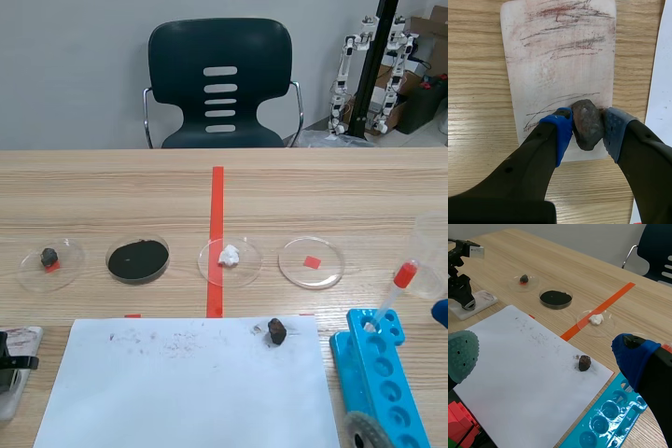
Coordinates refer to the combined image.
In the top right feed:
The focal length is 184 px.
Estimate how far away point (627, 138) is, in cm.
10.3
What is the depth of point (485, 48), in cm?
10.5
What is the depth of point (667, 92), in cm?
12.7
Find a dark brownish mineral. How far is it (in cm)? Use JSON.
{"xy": [586, 123], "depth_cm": 11.6}
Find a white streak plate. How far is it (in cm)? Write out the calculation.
Location: (559, 61)
Edges: (508, 72), (613, 72)
Span in the image = 613 − 508 = 105 px
Real span ≈ 5.8 cm
Distance = focal length × real span ÷ span in the image = 184 × 5.8 ÷ 105 = 10.2 cm
